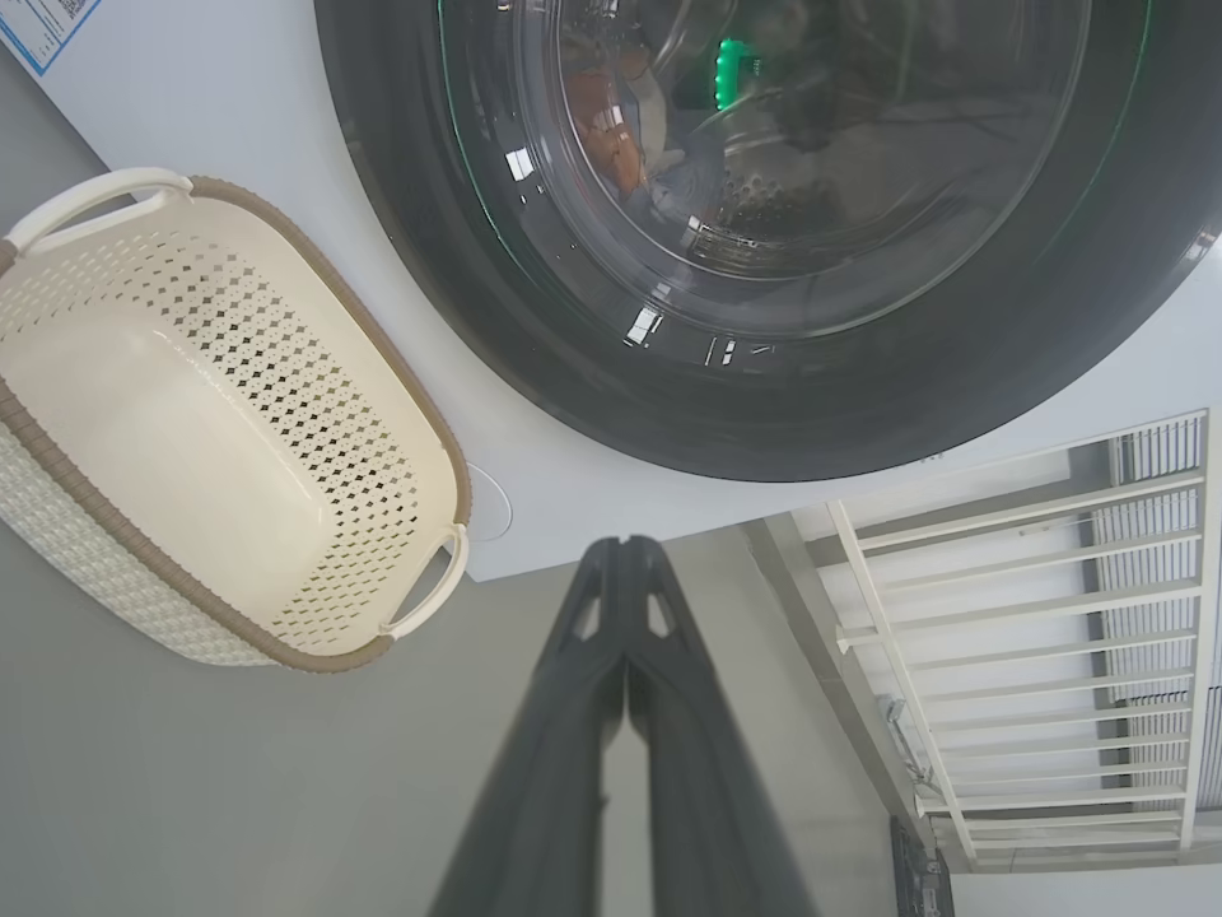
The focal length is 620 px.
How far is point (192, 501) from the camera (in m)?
0.438
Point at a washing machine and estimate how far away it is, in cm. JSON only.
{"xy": [1017, 265], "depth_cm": 32.4}
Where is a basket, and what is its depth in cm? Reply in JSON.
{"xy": [186, 422], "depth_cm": 45.0}
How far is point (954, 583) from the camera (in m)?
1.588
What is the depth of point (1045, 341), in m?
0.330
